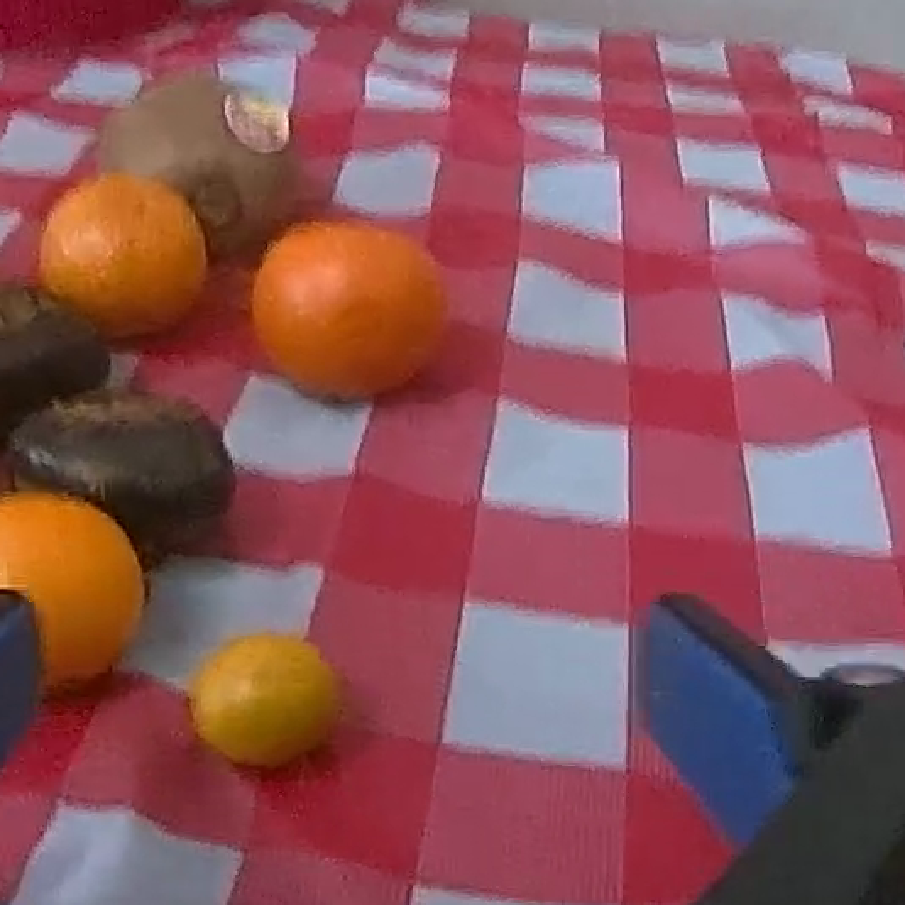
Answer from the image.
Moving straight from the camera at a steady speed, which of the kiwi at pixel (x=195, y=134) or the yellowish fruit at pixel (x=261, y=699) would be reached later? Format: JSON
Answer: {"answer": "the kiwi"}
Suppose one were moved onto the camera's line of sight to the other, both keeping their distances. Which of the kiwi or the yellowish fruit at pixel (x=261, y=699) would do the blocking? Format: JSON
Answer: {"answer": "the yellowish fruit"}
